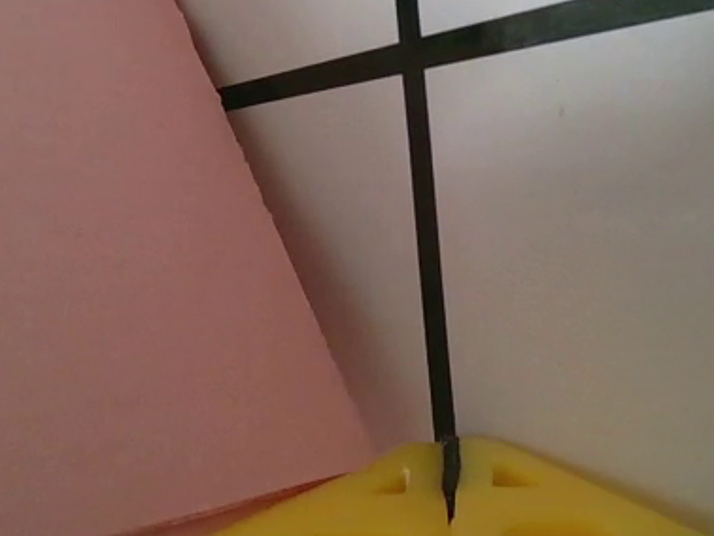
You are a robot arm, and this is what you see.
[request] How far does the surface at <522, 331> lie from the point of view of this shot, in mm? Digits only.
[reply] 86
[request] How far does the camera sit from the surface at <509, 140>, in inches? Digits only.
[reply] 3.3
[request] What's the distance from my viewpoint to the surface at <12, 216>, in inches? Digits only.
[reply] 3.4
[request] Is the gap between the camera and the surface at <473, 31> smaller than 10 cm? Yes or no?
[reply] yes
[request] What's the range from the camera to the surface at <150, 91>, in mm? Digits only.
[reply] 111
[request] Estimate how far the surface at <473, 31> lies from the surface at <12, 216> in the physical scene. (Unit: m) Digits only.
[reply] 0.056
